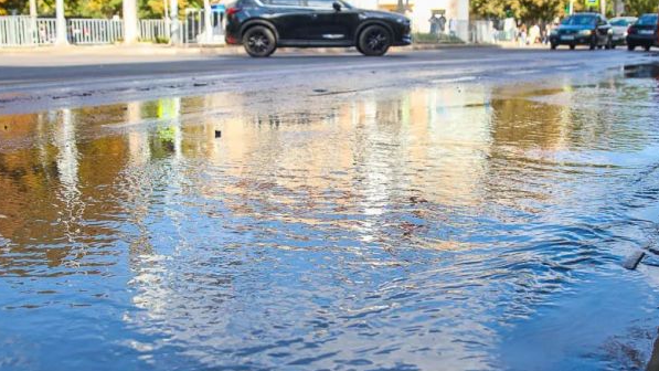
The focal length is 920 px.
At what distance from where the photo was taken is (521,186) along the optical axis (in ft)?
16.4

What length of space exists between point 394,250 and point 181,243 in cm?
86

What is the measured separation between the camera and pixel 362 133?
7.33 meters

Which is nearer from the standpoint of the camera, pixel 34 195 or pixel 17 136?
pixel 34 195

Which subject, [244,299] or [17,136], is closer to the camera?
[244,299]

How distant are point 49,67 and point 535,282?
17.4m

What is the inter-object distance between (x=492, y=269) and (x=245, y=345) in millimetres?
1119

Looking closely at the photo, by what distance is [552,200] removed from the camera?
459cm

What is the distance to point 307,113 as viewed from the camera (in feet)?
29.2

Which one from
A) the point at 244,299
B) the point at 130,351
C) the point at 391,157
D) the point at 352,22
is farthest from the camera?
the point at 352,22

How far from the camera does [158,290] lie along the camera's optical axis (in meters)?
3.06

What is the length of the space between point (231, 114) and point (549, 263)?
579cm

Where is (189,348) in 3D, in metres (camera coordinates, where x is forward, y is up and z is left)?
(2.55, -0.45, 0.39)

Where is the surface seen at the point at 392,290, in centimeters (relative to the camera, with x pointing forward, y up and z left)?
(308, -35, -21)

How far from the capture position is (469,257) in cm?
350

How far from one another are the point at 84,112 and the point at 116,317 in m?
6.63

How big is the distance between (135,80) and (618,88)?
6997 mm

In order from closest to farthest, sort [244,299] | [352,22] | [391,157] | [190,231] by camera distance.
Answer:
[244,299] < [190,231] < [391,157] < [352,22]

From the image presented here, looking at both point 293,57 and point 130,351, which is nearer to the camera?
point 130,351

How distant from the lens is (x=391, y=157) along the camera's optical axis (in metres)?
6.04

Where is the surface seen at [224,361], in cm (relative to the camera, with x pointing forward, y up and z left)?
(246, -47, 28)

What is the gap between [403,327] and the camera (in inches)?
108

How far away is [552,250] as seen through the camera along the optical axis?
360 cm
